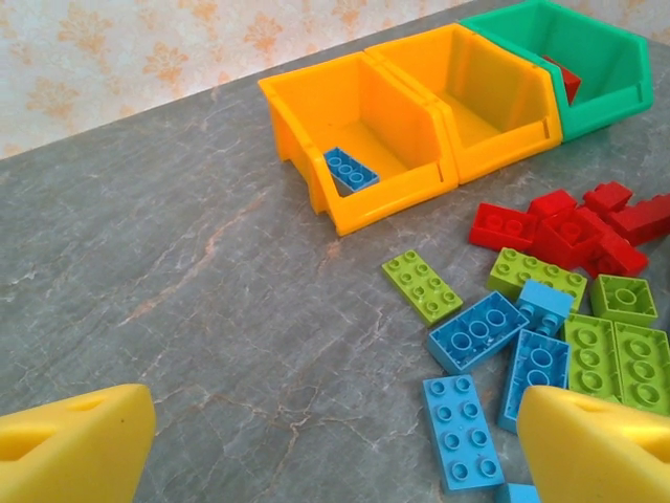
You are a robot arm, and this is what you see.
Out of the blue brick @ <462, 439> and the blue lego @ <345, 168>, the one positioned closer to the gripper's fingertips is the blue brick.
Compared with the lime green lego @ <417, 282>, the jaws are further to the left in the image.
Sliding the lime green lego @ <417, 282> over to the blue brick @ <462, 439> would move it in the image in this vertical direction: down.
